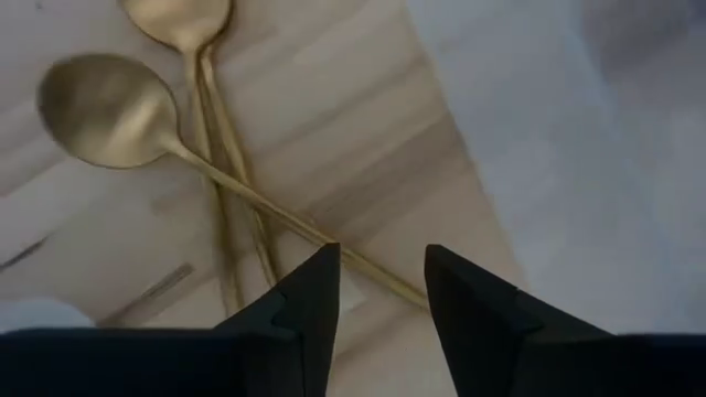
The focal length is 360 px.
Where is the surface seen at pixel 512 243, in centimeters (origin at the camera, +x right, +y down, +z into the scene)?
(6.8, 1.8, 15.3)

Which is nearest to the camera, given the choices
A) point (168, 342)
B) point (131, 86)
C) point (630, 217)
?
point (168, 342)

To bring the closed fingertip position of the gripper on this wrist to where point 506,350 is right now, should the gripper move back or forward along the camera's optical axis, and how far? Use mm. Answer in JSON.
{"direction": "back", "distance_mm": 49}

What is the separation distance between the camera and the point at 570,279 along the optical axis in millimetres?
158

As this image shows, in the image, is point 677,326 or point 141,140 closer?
point 141,140

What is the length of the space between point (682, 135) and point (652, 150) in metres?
0.016

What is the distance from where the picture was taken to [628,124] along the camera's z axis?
157mm

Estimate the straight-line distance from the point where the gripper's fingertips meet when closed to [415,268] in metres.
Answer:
0.043

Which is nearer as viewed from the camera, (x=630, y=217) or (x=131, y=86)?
(x=131, y=86)

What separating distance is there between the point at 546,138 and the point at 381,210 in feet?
0.258

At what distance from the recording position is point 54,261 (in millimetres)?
131

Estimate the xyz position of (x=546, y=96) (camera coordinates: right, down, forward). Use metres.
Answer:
(0.082, -0.045, 0.152)

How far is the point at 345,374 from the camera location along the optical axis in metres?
0.147

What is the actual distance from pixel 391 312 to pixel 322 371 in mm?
74

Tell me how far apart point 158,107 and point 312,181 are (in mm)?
60

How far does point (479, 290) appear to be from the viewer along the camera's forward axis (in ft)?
0.242

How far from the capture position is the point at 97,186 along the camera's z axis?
5.17 inches

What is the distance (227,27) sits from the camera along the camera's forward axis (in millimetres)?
134

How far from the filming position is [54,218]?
0.427ft

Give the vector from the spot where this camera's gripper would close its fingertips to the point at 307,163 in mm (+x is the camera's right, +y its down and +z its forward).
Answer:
(-29, -34, 32)

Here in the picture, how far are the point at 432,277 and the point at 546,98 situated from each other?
4.13 inches

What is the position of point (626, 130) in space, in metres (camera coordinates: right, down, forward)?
(0.121, -0.032, 0.157)

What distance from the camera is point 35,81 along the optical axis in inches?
5.00

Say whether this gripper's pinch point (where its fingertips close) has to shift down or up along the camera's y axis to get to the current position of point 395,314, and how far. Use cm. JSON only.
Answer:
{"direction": "down", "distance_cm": 2.8}

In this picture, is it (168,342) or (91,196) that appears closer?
(168,342)

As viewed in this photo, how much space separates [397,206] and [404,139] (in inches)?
1.08

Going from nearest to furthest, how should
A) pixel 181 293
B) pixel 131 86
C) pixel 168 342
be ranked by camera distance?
1. pixel 168 342
2. pixel 131 86
3. pixel 181 293
